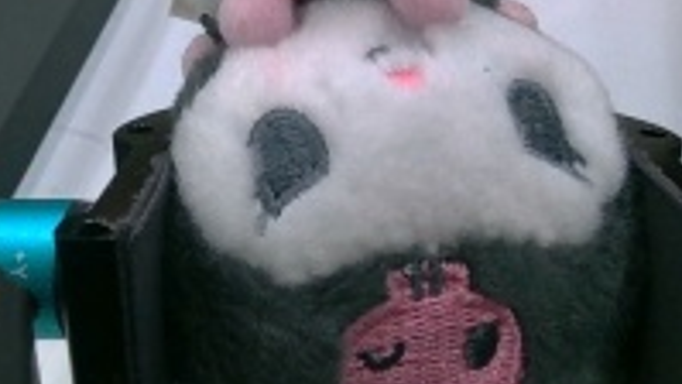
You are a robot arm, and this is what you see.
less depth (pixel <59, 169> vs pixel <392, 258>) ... Pixel <392, 258>
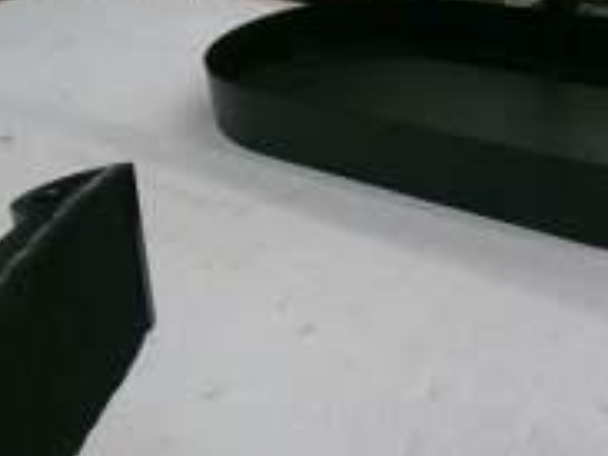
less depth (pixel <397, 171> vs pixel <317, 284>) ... Pixel <317, 284>
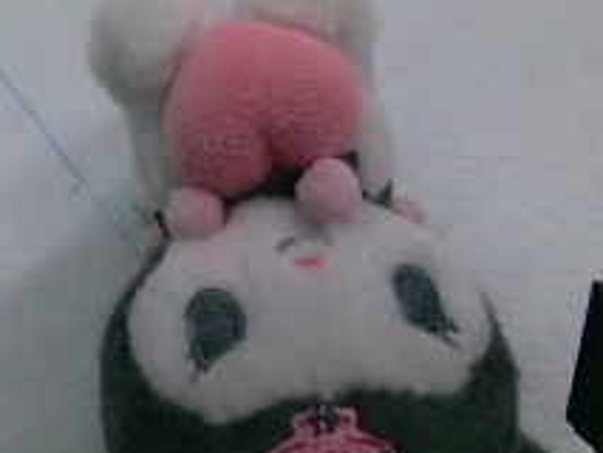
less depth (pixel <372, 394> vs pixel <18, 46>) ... Pixel <372, 394>
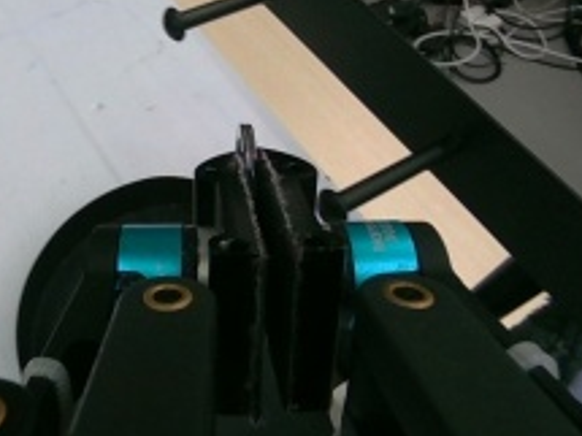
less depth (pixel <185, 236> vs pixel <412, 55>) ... Pixel <185, 236>
